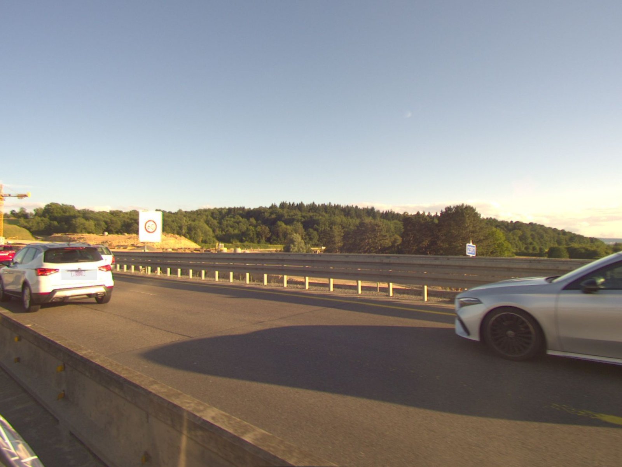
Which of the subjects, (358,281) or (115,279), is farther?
(358,281)

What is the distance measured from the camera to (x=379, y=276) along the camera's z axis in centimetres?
1044

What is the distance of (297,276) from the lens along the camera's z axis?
12.4 m

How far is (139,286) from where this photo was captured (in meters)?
8.28

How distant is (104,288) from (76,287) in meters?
0.50

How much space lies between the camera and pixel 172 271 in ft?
57.7

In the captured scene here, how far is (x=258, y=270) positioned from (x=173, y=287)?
325 cm

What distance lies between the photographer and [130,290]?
312 inches

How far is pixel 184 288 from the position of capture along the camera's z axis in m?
13.9

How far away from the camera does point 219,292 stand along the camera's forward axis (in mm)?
12109

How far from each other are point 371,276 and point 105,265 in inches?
255

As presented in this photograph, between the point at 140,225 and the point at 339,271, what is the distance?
535 inches

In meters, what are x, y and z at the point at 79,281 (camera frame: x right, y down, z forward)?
(-4.38, 0.87, 7.29)

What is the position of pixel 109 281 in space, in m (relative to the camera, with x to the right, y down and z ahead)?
(-4.10, 0.95, 7.84)

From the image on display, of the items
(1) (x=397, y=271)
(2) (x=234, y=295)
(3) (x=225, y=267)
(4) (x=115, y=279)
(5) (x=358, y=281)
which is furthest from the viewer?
(3) (x=225, y=267)

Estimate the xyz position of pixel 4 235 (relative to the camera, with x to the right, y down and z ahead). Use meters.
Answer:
(-42.05, 0.30, 52.65)

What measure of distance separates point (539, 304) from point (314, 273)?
763cm

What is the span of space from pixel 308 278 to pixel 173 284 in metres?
6.47

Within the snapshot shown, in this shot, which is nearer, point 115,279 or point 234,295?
point 115,279

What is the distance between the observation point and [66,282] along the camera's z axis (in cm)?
728

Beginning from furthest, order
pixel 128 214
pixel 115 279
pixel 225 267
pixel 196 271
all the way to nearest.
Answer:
1. pixel 128 214
2. pixel 196 271
3. pixel 225 267
4. pixel 115 279

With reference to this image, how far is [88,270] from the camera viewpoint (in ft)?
24.4
